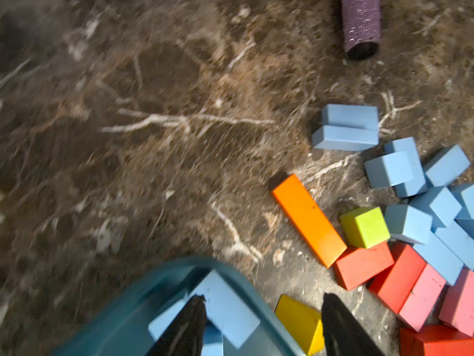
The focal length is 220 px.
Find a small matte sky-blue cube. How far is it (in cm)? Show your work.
Location: (389, 169)
Opposite edges: (384, 155), (392, 185)
Span in pixels = √((392 − 384)² + (185 − 155)²) = 31 px
True span ≈ 3.0 cm
Distance from the camera = focal length × true span / span in pixels = 220 × 3.0 / 31 = 21.3 cm
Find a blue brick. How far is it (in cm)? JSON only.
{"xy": [436, 201], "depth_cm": 22.6}
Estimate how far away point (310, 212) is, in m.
0.216
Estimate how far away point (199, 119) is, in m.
0.224
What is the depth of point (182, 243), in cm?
20.5
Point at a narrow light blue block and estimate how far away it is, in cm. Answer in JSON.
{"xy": [449, 164], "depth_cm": 25.3}
